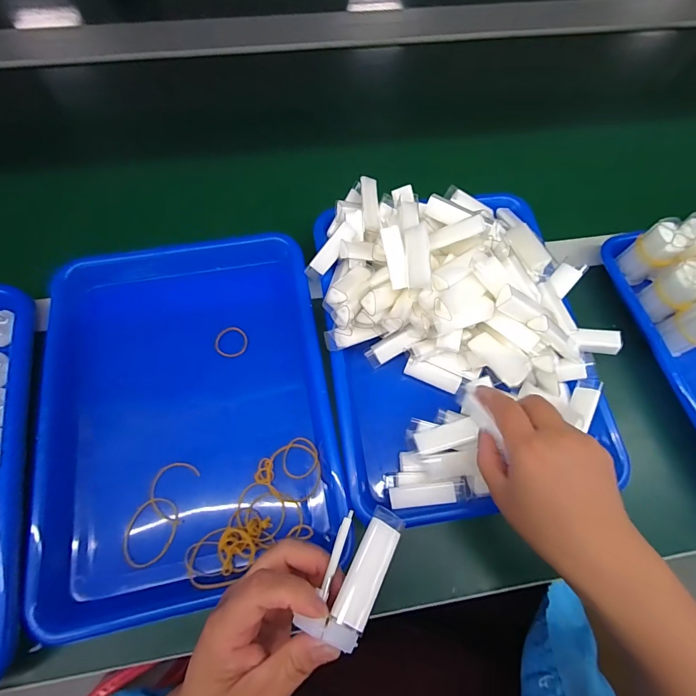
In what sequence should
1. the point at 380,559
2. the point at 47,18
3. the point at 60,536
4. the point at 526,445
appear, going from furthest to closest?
1. the point at 47,18
2. the point at 60,536
3. the point at 526,445
4. the point at 380,559

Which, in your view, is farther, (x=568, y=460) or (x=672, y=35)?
(x=672, y=35)

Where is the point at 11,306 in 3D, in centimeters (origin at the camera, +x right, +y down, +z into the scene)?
(-32.6, -4.1, 36.6)

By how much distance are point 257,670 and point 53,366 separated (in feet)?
1.00

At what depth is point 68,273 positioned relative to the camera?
37.4cm

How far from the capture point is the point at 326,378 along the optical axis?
350 mm

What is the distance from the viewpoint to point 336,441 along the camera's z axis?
33.0cm

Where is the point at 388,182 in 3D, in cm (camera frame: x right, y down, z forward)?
(12.1, -49.4, 113.0)

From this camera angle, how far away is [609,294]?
425 millimetres

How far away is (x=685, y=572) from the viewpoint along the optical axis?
4.199ft

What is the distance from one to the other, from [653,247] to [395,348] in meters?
0.28

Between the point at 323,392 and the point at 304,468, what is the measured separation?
71 millimetres

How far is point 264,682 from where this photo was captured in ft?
0.64

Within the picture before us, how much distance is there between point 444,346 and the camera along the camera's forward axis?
34.9cm

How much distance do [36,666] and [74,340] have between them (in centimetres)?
26.2

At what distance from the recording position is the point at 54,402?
0.33 m

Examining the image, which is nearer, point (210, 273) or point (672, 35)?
point (210, 273)

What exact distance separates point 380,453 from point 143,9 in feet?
5.35

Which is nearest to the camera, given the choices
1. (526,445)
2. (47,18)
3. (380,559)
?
(380,559)

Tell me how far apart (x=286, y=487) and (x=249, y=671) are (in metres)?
0.14

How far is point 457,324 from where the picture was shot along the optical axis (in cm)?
34.6

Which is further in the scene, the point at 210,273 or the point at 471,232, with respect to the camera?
the point at 210,273

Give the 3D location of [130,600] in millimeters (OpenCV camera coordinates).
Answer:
(-174, 202, 299)
